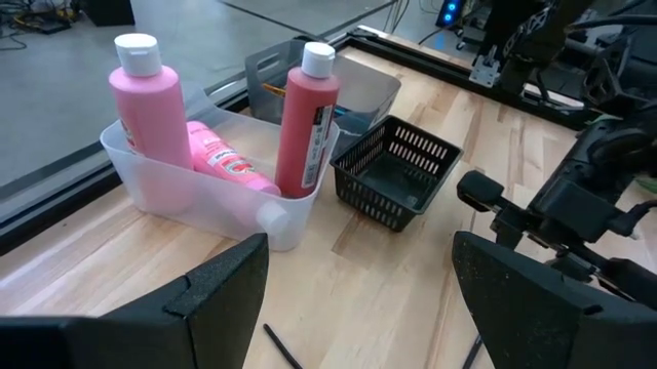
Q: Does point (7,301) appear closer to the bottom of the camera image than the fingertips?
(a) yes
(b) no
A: (a)
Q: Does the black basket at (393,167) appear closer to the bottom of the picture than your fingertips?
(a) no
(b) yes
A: (a)
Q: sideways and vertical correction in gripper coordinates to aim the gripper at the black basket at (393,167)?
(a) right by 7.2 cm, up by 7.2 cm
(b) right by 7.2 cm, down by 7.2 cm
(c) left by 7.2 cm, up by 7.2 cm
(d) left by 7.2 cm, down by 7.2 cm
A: (b)
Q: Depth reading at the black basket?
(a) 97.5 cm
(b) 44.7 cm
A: (b)
